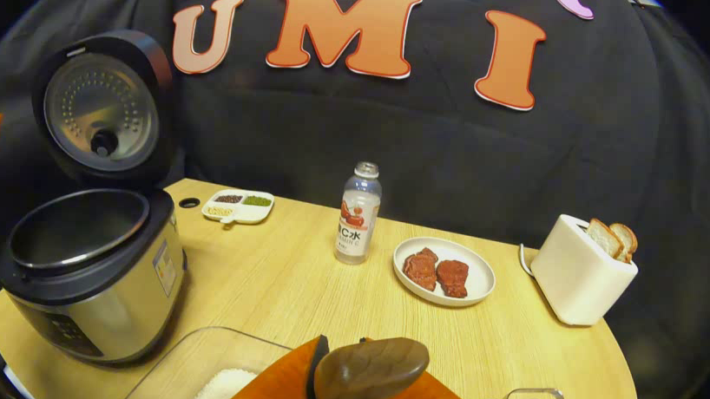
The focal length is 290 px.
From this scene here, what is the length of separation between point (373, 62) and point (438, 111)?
20.0 cm

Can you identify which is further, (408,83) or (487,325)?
(408,83)

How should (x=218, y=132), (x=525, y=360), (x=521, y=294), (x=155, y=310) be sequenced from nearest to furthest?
1. (x=155, y=310)
2. (x=525, y=360)
3. (x=521, y=294)
4. (x=218, y=132)

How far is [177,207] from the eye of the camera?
609 millimetres

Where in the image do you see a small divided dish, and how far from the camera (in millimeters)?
(237, 206), 642 millimeters

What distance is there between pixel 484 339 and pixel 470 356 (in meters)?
0.047

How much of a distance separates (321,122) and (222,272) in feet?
1.545

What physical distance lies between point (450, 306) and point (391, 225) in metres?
0.310

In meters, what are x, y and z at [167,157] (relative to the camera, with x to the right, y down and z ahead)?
(-0.229, -0.064, 0.284)

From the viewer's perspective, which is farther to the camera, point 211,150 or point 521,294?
point 211,150

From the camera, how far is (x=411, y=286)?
41.9cm

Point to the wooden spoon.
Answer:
(371, 366)

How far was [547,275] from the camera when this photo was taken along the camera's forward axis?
17.66 inches

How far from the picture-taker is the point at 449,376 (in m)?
0.263

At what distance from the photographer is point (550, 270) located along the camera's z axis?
44.3 cm

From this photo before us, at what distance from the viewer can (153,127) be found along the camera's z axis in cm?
24.7

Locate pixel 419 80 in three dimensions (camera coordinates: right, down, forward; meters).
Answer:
(0.153, -0.319, 0.590)

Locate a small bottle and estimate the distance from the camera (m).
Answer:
(356, 214), 0.443 m

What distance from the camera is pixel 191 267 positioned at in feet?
1.310

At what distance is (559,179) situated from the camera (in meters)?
0.604

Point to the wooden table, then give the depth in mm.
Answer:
[287,284], 410 mm

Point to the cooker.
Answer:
[88,292]
